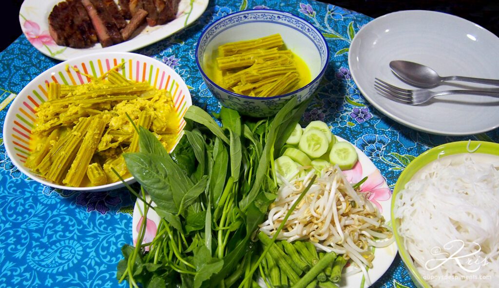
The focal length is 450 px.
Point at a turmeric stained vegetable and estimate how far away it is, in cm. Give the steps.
Location: (96, 128)
Endpoints: (26, 163), (171, 97)
Span in the image = sqrt((171 - 26)^2 + (163 - 97)^2) = 159 px
Physical span: about 19.0 cm
Depth = focal length * physical span / span in the image = 450 * 19.0 / 159 = 53.8 cm
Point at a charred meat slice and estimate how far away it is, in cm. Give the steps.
Location: (133, 24)
Endpoints: (123, 38), (144, 10)
Span in the image = sqrt((144 - 123)^2 + (38 - 10)^2) = 35 px
Physical span: about 5.3 cm
Depth = focal length * physical span / span in the image = 450 * 5.3 / 35 = 68.1 cm
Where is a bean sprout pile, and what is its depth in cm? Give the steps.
Location: (330, 217)
Endpoints: (277, 196), (391, 243)
Span in the image = sqrt((391 - 277)^2 + (243 - 196)^2) = 123 px
Physical span: about 12.7 cm
Depth = focal length * physical span / span in the image = 450 * 12.7 / 123 = 46.5 cm
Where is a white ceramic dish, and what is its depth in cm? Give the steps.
Location: (70, 76)
Endpoints: (4, 133), (169, 67)
Span in the image = sqrt((169 - 4)^2 + (133 - 67)^2) = 178 px
Physical span: about 22.2 cm
Depth = focal length * physical span / span in the image = 450 * 22.2 / 178 = 56.1 cm
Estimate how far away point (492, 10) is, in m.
0.836
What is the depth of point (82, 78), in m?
0.598
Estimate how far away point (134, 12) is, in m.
0.696
